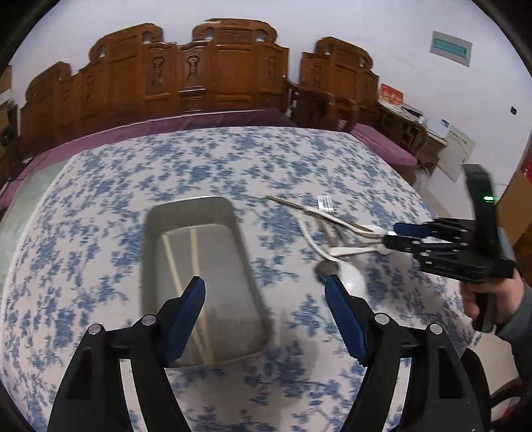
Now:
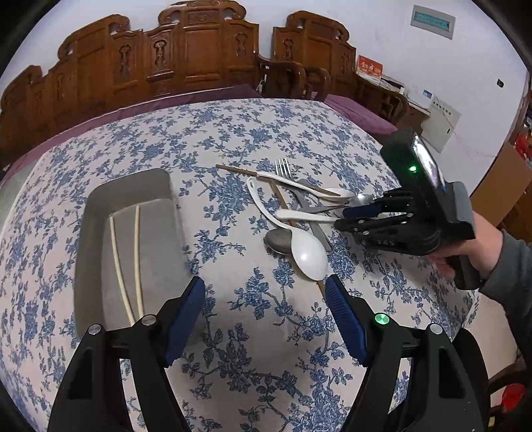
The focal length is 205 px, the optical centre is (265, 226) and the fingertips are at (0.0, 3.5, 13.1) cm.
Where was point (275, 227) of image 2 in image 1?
[323, 259]
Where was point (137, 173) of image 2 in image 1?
[198, 198]
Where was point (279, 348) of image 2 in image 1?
[327, 361]
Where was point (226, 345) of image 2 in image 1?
[284, 358]
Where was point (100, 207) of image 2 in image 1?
[156, 228]
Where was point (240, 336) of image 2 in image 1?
[296, 351]
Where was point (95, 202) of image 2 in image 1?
[152, 221]
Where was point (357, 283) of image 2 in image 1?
[386, 308]
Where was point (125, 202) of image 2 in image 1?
[180, 224]
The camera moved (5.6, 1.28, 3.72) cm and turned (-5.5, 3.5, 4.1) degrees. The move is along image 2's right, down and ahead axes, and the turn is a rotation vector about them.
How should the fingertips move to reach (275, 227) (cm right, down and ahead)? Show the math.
Match in image 1: (323, 259)
Lens distortion: small
Without the rotation = (323, 259) rotated by (5.5, -3.5, -4.1) degrees = (311, 235)
Disparity in x = 311 - 275 = 36 px
Pixels from centre = 311 - 265 = 46 px
Depth = (focal length × move right - pixels from centre × move ahead) / disparity = (205 × 5.6 - 46 × 3.72) / 36 = (1148 - 171.12) / 36 = 976.88 / 36 = 27.1 cm
Right of the camera = (x - centre x) × depth / focal length = (275 - 265) × 27.1 / 205 = 1.3 cm
Down from the camera = (y - centre y) × depth / focal length = (227 - 226) × 27.1 / 205 = 0.1 cm
Offset = (right, down, depth) - fingertips = (1.3, 0.1, 27.1) - (0.0, 3.5, 13.1) = (1.3, -3.4, 14.0) cm
Between the fingers? no
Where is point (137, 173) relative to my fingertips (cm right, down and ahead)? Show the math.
Match in image 1: (198, 198)
Lens distortion: too large to triangulate
Estimated depth ≈ 22.4 cm
Right of the camera ≈ -16.8 cm
Down from the camera ≈ -6.9 cm
Offset = (right, down, depth) - fingertips = (-16.8, -6.9, 22.4) - (0.0, 3.5, 13.1) = (-16.8, -10.4, 9.3) cm
Between the fingers? no
